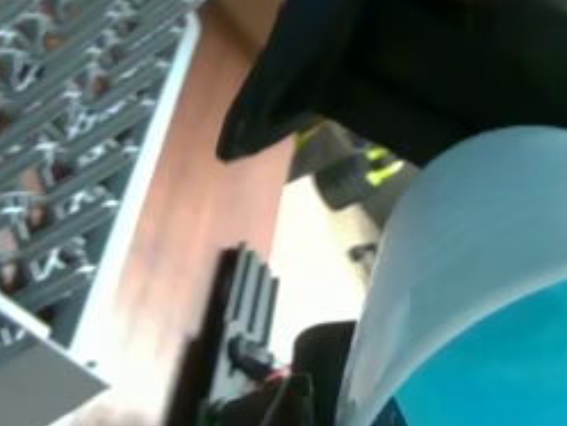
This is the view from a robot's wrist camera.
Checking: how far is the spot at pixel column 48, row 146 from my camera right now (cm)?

~52.9 cm

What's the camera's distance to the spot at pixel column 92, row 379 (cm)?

~38.8 cm

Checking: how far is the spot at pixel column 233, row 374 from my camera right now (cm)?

~60.3 cm

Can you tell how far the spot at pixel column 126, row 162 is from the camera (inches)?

~22.5 in

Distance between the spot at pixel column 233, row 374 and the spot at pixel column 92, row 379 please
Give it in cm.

~22.7 cm

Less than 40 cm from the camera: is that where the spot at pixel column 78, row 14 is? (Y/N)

N

